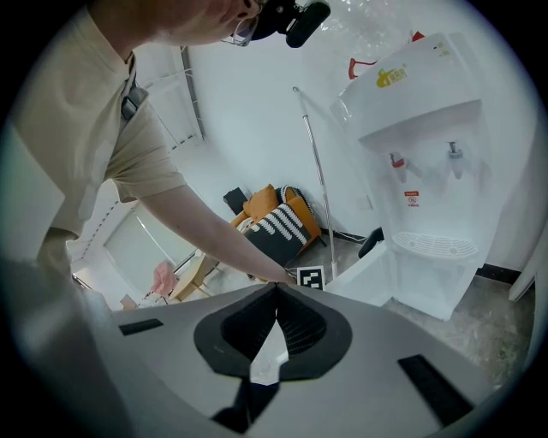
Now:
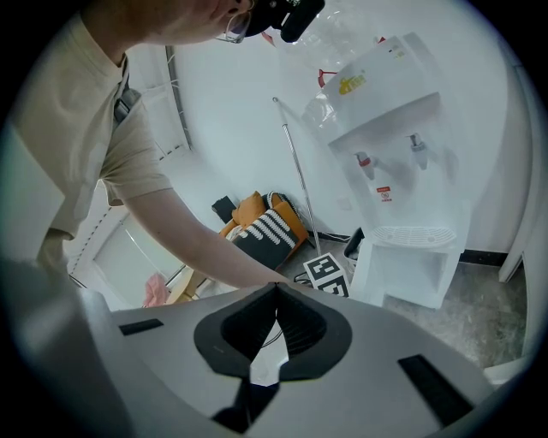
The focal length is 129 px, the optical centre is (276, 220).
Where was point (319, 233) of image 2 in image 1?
[333, 232]
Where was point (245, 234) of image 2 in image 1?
[257, 228]
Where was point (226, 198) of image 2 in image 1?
[238, 189]
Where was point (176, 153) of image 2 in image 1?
[189, 143]
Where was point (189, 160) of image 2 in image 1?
[202, 150]
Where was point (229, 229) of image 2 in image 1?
[239, 221]
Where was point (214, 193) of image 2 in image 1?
[226, 184]
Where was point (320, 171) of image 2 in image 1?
[340, 167]
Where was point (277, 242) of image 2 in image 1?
[289, 238]
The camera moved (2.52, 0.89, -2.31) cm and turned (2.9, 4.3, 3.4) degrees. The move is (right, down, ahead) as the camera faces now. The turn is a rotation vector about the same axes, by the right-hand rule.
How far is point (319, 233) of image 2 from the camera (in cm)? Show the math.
Match in image 1: (333, 232)
Lens distortion: small
Corrected for the turn = (333, 232) rotated by (-2.9, -4.3, -3.4) degrees = (323, 235)
Disparity in x = 323 - 319 = 4 px, too small to triangulate
Depth by eye ≈ 115.6 cm
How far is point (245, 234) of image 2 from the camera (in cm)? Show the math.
Match in image 1: (257, 228)
Lens distortion: small
Corrected for the turn = (257, 228) rotated by (-2.9, -4.3, -3.4) degrees = (248, 236)
Disparity in x = 248 - 245 = 3 px, too small to triangulate
Depth by eye ≈ 90.8 cm
